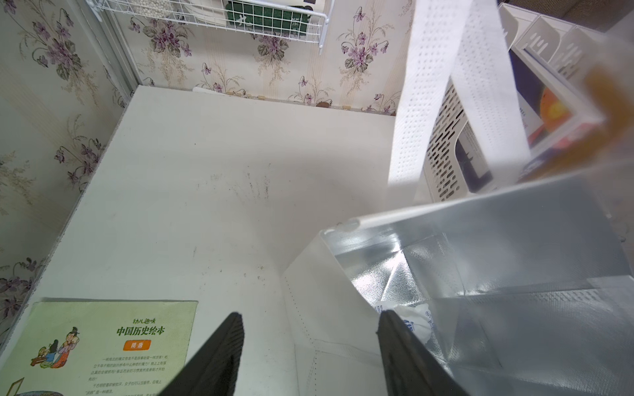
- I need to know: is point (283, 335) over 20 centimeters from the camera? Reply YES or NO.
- YES
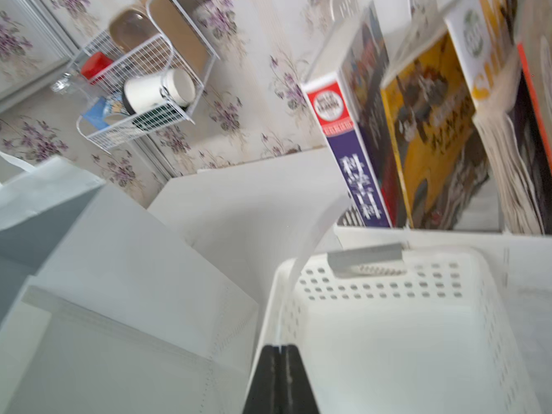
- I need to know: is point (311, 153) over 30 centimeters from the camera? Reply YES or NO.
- YES
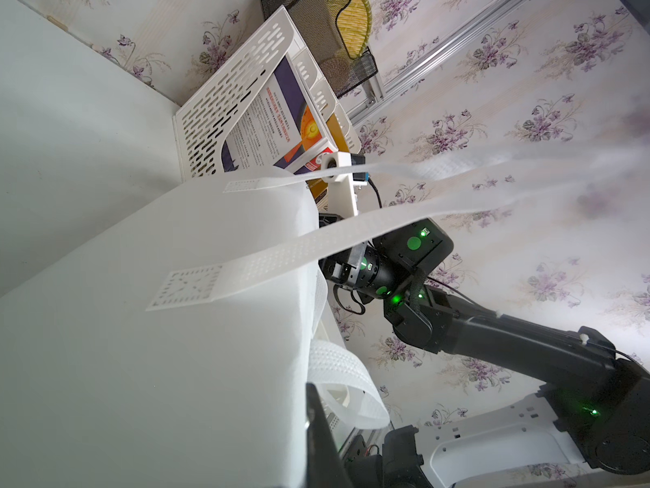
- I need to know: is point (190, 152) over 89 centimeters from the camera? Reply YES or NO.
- NO
